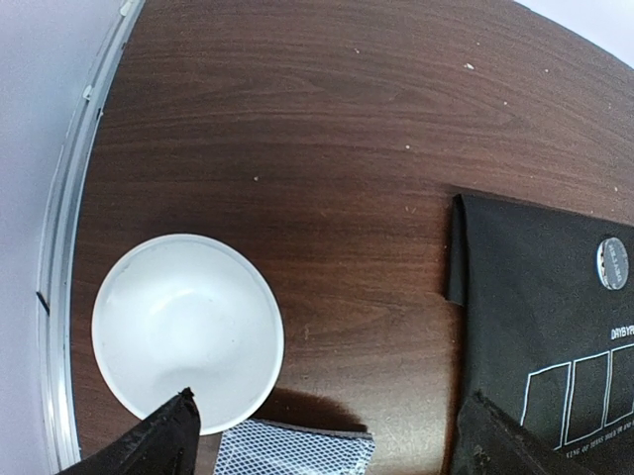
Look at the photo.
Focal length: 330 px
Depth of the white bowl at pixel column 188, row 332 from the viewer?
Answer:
roughly 21.1 cm
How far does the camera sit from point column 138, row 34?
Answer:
roughly 25.2 cm
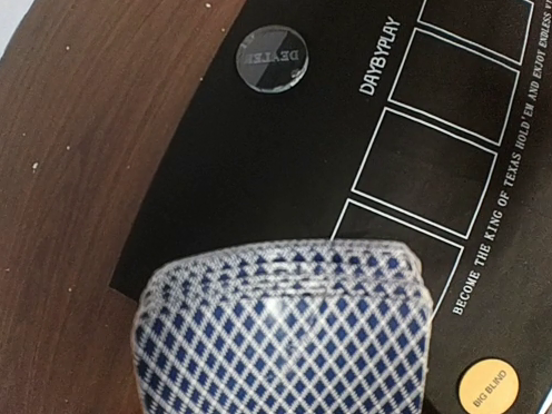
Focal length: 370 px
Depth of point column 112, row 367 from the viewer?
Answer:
roughly 31.7 cm
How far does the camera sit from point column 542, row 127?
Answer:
roughly 24.2 cm
